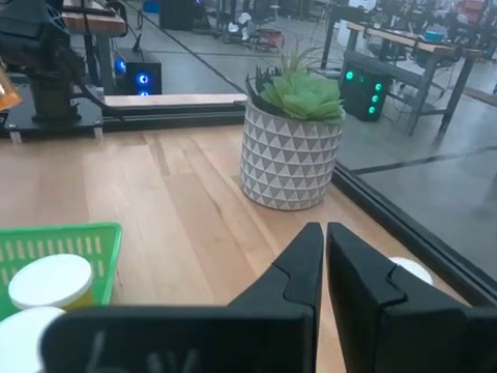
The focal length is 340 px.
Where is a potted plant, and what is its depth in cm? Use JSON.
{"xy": [295, 113], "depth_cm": 38.6}
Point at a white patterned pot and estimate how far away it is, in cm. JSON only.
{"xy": [290, 146], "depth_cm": 40.3}
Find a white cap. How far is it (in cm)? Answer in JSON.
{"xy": [51, 283], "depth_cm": 22.2}
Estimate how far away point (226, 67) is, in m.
3.585
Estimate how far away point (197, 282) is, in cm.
32.5
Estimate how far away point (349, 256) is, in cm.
8.0
